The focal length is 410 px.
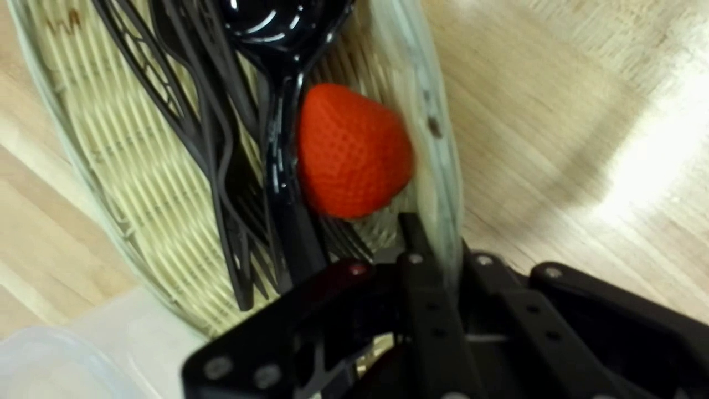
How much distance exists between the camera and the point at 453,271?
0.138 m

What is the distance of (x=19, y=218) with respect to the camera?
0.935 feet

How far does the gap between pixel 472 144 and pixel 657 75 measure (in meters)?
0.065

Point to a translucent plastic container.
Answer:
[60, 360]

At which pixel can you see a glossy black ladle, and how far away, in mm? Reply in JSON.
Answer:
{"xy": [283, 143], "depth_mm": 157}

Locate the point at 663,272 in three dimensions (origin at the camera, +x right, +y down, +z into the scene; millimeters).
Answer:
(124, 29, 163)

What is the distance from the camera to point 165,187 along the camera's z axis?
22.1 cm

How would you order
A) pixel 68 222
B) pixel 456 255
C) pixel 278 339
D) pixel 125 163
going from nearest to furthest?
pixel 278 339 < pixel 456 255 < pixel 125 163 < pixel 68 222

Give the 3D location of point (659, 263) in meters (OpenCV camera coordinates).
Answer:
(0.121, 0.026, 0.162)

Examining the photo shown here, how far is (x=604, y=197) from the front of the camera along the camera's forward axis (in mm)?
160

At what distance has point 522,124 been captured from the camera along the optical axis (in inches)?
6.27

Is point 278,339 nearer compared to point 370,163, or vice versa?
point 278,339

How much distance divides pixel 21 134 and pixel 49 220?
0.193 feet

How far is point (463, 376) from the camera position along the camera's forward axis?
0.237 feet

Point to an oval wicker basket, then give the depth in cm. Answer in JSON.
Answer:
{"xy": [443, 165], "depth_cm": 12.5}

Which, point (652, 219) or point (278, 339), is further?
point (652, 219)

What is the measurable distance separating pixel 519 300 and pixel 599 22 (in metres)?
0.104

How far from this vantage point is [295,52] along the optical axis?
6.02 inches

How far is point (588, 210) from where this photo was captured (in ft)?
0.537

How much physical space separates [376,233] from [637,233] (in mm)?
105
